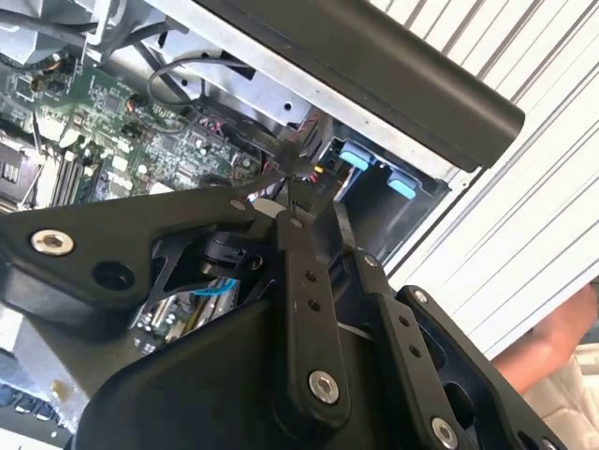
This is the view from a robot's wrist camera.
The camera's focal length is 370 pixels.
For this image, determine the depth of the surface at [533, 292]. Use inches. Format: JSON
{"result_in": 16.9}
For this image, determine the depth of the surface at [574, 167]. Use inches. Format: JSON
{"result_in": 13.9}
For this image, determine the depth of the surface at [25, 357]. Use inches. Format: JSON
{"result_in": 2.6}
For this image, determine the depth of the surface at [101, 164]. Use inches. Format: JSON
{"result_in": 14.2}
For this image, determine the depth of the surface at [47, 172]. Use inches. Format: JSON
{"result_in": 14.5}
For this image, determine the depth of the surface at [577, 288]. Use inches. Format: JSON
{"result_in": 16.8}
